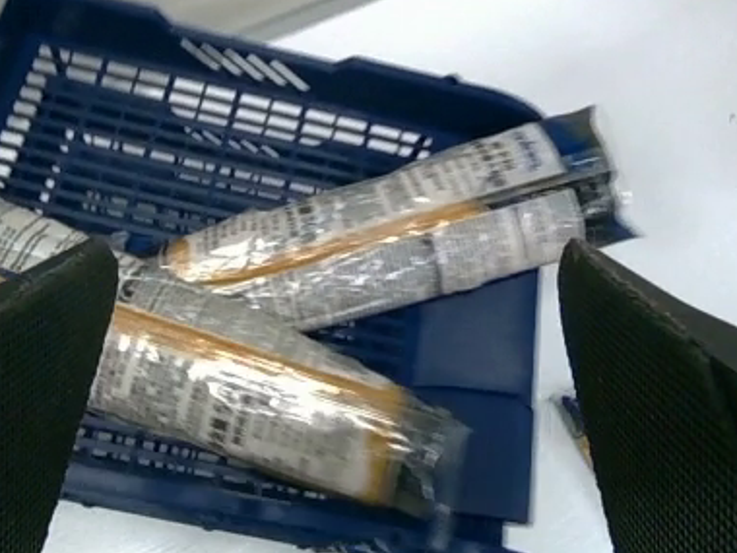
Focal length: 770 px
1. Where is the packet at (204, 371) left-right relative to the gripper fingers, and how far?
Options: 6.2 cm to the right | 6.2 cm to the left
6.2 cm to the left
2. Project the fingertip-to-packet at (204, 371) vector onto the approach axis: how long is it?
Options: 2.6 cm | 27.1 cm | 12.3 cm | 5.6 cm
5.6 cm
